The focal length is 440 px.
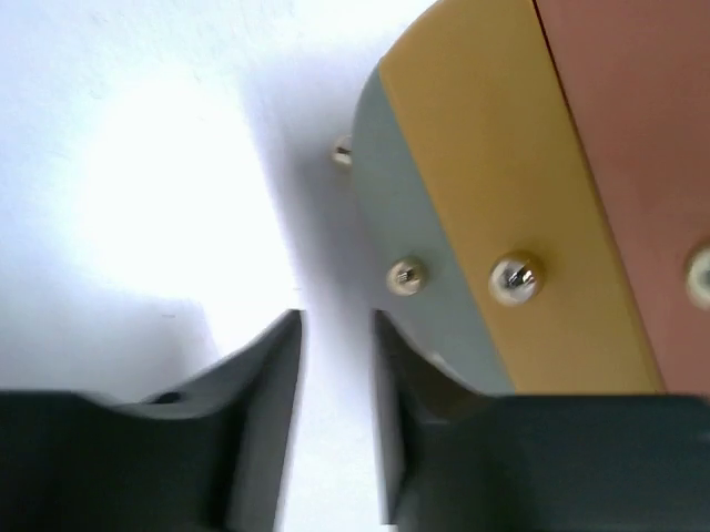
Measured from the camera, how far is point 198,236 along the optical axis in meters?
0.25

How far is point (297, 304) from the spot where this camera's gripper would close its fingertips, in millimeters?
136

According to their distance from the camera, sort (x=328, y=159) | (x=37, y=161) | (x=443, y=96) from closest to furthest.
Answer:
(x=443, y=96) < (x=37, y=161) < (x=328, y=159)

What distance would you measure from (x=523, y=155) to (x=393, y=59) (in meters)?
0.07

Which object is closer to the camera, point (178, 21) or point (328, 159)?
point (178, 21)

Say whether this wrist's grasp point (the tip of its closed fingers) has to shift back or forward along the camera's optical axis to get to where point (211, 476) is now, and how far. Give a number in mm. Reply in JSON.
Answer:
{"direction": "back", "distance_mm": 92}

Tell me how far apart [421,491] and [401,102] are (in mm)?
174

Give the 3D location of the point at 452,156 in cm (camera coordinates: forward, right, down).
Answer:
(19.0, 4.2, -5.1)

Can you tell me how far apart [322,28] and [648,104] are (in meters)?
0.23

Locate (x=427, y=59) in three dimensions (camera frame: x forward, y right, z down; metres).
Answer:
(0.176, 0.029, -0.087)

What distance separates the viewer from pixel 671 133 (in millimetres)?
125

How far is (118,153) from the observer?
0.23 meters

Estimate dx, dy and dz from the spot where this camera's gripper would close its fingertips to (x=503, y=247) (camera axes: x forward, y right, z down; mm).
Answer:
(43, 72, -28)

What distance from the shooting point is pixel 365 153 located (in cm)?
23.5

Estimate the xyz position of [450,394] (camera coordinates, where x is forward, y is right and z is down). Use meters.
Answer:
(0.080, 0.018, 0.022)

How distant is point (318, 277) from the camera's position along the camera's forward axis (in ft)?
0.95

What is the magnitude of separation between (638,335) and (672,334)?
0.040ft

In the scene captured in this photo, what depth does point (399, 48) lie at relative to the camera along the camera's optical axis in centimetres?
18.6

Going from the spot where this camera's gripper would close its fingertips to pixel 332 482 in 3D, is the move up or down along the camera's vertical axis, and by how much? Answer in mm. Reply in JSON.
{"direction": "down", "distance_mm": 125}

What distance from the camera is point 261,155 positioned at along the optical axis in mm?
271

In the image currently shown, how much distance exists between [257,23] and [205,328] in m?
0.19

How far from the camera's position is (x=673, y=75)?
0.12m

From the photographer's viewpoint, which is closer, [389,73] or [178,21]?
[389,73]

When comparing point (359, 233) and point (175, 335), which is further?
point (359, 233)

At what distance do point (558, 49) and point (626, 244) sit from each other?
0.07 metres

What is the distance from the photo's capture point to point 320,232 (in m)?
0.29

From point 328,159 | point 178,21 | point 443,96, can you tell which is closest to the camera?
point 443,96
